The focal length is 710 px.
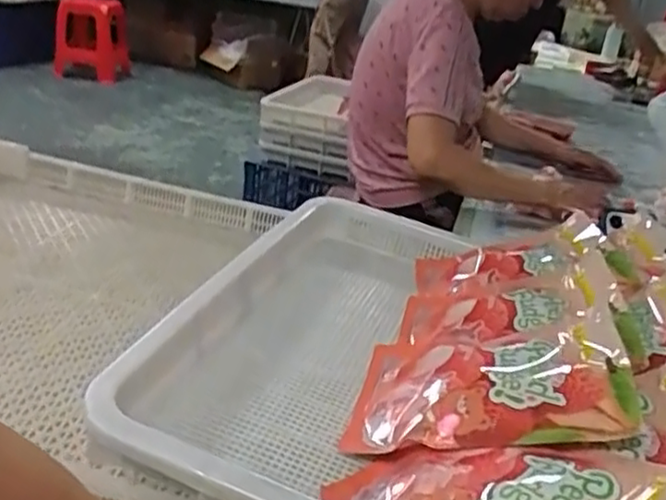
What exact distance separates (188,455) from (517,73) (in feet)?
5.765

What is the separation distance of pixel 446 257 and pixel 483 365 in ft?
0.936

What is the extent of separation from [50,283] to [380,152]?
0.750 metres

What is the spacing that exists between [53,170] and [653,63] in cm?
197.9

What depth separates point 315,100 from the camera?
7.440ft

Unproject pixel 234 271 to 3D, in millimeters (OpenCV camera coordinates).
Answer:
(-91, 20, 653)

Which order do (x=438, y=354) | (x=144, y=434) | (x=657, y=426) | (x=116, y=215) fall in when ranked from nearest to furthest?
(x=144, y=434) → (x=657, y=426) → (x=438, y=354) → (x=116, y=215)

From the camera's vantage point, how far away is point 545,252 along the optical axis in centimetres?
76.6

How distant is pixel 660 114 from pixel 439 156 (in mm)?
854

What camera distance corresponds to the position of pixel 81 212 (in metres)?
0.956

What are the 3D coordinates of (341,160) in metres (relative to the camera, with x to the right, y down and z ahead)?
(0.023, -0.238, 1.887)

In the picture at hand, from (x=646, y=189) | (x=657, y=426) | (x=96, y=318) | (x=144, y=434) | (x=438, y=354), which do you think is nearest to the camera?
(x=144, y=434)

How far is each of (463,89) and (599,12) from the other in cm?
121.7

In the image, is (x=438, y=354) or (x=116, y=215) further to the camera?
(x=116, y=215)

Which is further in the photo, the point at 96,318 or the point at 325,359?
the point at 96,318

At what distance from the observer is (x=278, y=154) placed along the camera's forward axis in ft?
6.854

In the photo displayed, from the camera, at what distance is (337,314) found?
0.733m

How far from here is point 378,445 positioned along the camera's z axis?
535 millimetres

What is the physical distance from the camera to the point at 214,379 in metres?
0.594

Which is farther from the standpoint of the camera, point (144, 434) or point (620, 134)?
point (620, 134)

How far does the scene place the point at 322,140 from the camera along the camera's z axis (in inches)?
75.92

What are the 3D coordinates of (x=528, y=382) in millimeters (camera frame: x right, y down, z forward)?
(146, 99, 528)

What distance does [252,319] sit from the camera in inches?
26.53
